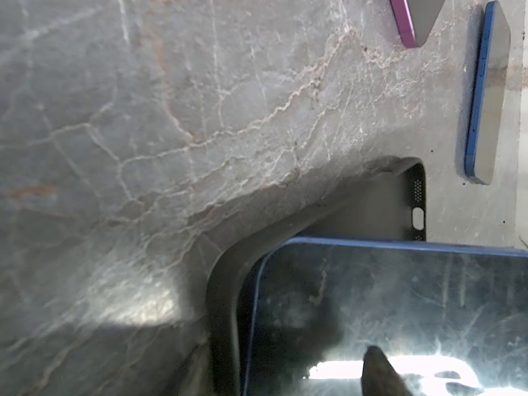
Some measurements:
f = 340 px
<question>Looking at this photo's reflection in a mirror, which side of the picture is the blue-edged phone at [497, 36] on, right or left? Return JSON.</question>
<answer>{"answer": "left"}</answer>
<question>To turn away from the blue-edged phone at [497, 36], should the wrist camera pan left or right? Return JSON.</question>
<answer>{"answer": "left"}</answer>
